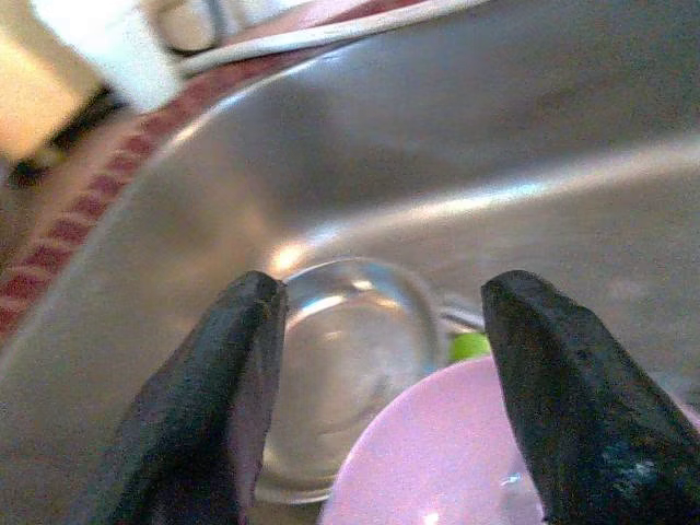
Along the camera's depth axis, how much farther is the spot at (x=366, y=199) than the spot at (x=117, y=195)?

roughly 6.9 centimetres

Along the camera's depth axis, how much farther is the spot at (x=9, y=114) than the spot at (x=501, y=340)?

roughly 17.1 centimetres

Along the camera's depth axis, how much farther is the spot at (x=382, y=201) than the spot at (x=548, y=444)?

roughly 24.8 centimetres

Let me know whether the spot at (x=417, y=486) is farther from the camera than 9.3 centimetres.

yes

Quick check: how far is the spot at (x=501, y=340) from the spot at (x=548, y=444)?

roughly 2.5 centimetres

